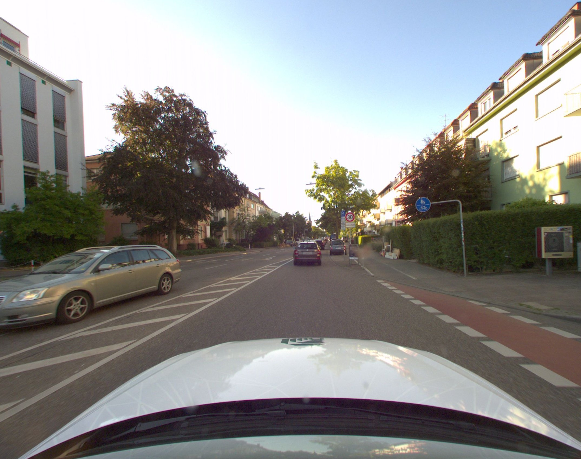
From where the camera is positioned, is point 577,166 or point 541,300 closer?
point 541,300

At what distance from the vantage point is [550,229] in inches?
328

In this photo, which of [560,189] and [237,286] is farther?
[560,189]

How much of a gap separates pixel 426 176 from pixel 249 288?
1736cm

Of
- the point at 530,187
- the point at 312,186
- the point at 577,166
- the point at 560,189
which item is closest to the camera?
the point at 577,166

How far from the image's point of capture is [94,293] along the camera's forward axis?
5679 millimetres

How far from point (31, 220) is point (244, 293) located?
1814cm

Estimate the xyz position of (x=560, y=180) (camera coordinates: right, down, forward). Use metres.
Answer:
(14.35, -2.59, 13.57)

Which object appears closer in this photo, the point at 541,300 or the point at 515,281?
the point at 541,300

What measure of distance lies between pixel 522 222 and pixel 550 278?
2.31 m

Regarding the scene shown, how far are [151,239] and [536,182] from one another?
35.0 m

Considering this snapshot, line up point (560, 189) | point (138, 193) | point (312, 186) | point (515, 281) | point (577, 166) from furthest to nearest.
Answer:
point (312, 186) → point (138, 193) → point (560, 189) → point (577, 166) → point (515, 281)

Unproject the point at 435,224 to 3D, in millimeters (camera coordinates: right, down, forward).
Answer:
(6677, -240, 11848)

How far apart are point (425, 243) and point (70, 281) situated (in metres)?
13.9

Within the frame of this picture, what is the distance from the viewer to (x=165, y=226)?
30.0 m

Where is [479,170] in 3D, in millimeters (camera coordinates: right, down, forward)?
(13622, -4201, 18560)

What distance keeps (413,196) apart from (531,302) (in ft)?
53.0

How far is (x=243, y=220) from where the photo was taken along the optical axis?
53.7 metres

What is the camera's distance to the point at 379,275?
1127cm

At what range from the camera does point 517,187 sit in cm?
1672

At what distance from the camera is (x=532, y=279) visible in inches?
320

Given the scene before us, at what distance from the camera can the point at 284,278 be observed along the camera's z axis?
10.9m

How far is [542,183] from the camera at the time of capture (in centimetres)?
1471
